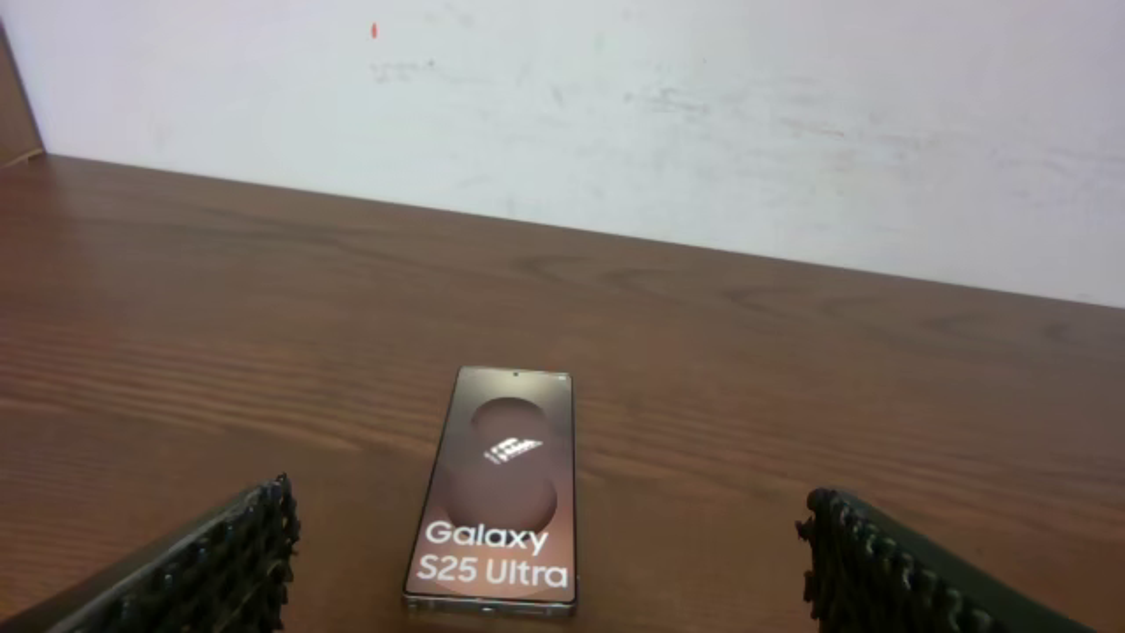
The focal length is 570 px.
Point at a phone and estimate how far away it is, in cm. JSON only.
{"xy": [494, 554], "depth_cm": 26.0}
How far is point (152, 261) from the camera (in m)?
0.441
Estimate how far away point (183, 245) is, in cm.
46.9
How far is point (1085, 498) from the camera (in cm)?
36.4
